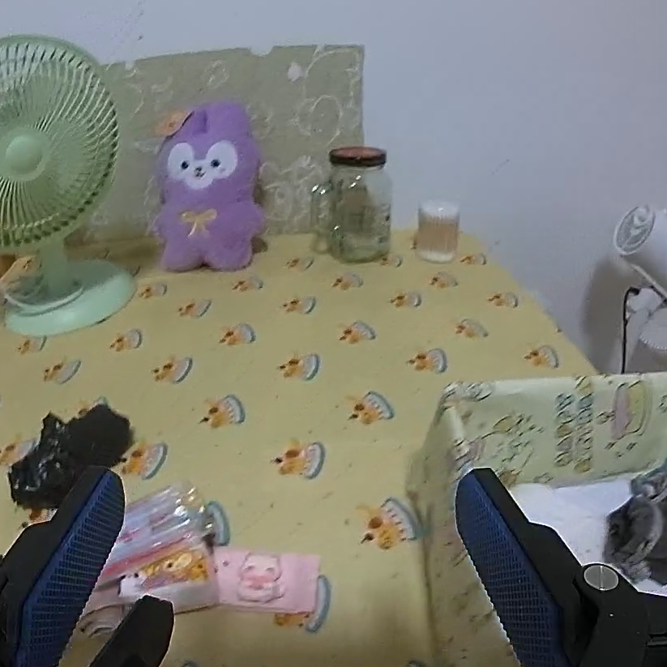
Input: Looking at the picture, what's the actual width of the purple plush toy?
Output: 11.8 cm
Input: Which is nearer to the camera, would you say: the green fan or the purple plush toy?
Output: the green fan
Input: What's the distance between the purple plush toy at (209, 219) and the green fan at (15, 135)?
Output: 27.2 cm
